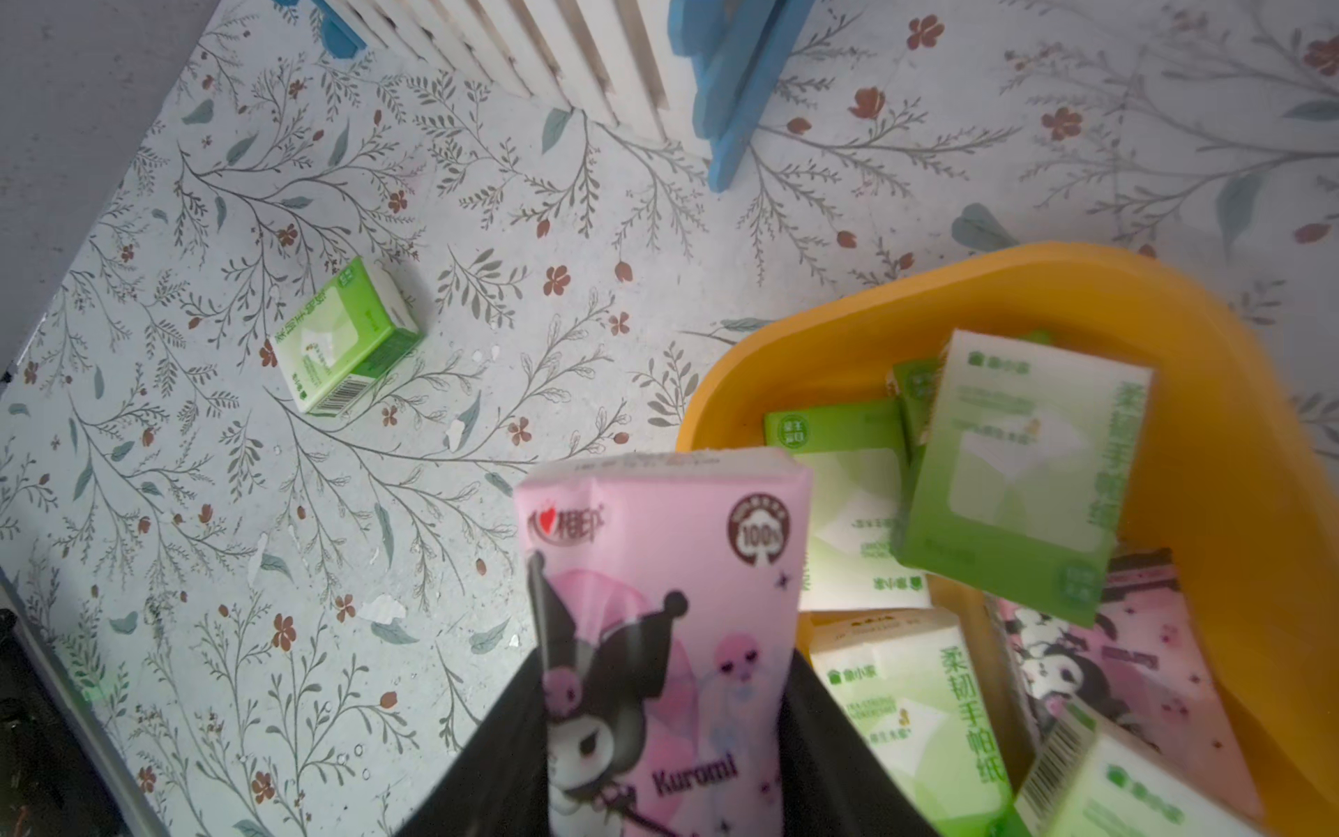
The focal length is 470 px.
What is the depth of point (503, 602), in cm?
24.2
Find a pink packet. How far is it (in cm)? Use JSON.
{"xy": [662, 545], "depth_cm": 7.3}
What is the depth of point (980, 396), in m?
0.14
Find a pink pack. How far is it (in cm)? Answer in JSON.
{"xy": [1132, 667], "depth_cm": 14.8}
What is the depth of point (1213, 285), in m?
0.18
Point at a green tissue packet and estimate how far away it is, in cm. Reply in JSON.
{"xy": [844, 440], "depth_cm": 18.1}
